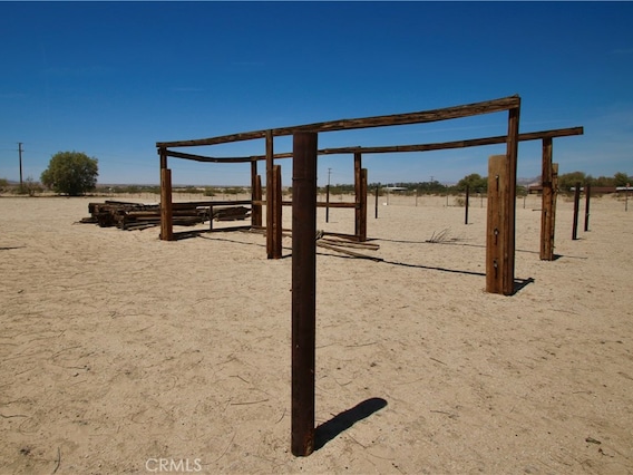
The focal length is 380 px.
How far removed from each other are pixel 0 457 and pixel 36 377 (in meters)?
0.99

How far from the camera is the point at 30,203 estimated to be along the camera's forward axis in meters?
29.8

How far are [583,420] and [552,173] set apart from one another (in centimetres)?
702

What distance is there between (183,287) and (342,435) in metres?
4.23

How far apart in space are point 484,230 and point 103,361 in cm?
1420

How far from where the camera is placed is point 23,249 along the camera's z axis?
30.1 feet

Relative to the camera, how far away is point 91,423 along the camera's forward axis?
257cm

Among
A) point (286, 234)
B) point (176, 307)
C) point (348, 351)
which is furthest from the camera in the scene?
point (286, 234)

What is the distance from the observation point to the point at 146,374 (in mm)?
3226

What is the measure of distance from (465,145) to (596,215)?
17144mm

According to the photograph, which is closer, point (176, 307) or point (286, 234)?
point (176, 307)

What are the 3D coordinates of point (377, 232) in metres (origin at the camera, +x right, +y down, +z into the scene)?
(2.24, -0.18, 13.85)

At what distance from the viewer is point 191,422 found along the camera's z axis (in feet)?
8.50

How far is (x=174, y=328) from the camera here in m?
4.25

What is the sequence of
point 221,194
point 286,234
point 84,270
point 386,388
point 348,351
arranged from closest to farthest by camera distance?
point 386,388 → point 348,351 → point 84,270 → point 286,234 → point 221,194

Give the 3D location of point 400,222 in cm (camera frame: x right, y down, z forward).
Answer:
(400, -71, 1784)

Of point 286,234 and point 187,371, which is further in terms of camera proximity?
point 286,234

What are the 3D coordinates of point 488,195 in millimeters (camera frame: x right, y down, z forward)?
(2715, -658, 5912)

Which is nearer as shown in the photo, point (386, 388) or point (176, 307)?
point (386, 388)

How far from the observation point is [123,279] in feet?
21.0

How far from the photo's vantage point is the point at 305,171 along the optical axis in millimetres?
2206

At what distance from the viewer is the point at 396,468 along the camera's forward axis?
2.18 m

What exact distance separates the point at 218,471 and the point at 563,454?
207 centimetres
